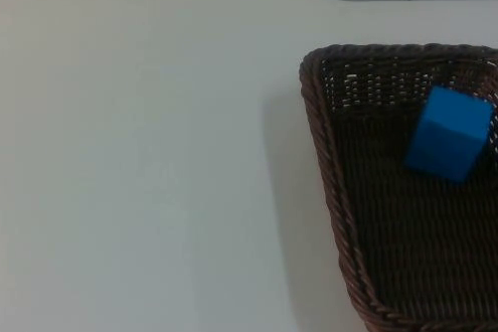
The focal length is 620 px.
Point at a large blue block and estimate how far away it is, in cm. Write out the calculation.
Location: (450, 133)
Opposite edges: (436, 176), (464, 94)
Apparent span = sqrt((464 - 436)^2 + (176 - 94)^2) = 87 px
True span: about 7.0 cm
Depth = focal length * true span / apparent span = 620 * 7.0 / 87 = 49.9 cm
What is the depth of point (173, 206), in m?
0.52
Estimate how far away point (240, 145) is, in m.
0.57
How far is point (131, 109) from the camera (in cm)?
60.4
